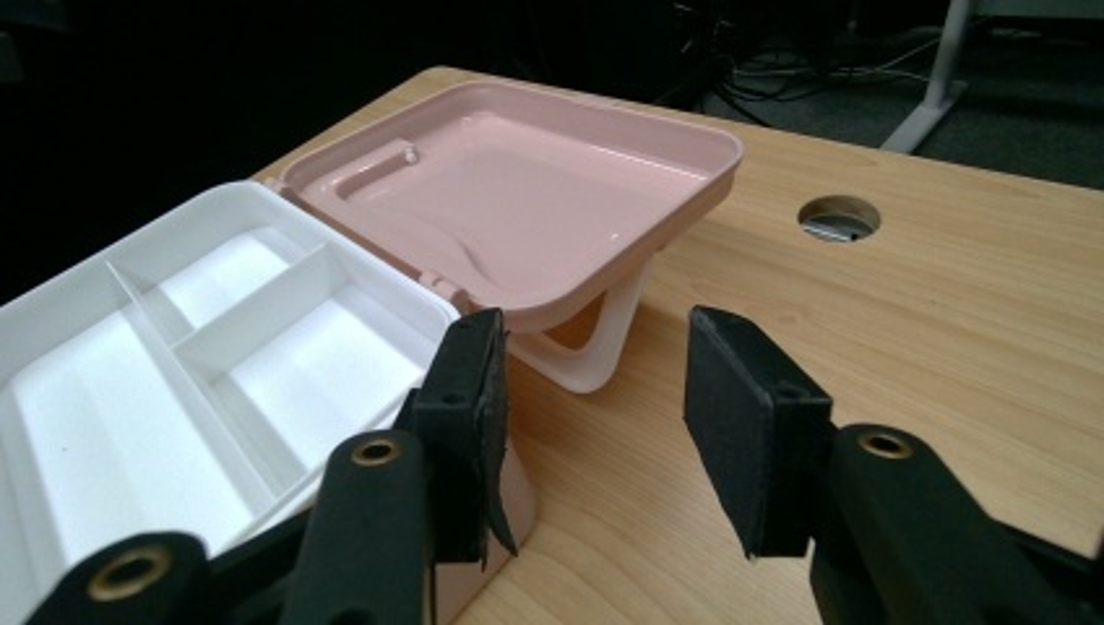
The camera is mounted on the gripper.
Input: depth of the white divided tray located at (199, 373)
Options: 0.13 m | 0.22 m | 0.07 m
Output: 0.22 m
